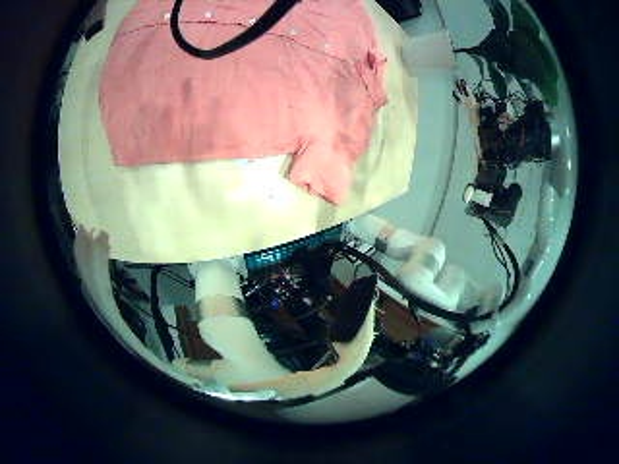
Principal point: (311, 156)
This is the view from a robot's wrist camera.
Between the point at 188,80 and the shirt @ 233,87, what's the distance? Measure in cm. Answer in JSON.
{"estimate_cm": 7}

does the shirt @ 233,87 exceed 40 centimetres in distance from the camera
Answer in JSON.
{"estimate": false}

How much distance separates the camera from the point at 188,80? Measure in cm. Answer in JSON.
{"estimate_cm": 15}

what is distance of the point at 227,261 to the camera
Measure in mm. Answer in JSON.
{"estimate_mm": 236}

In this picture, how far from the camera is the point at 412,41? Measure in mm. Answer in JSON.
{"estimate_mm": 394}

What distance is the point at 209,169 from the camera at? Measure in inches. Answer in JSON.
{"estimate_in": 8}

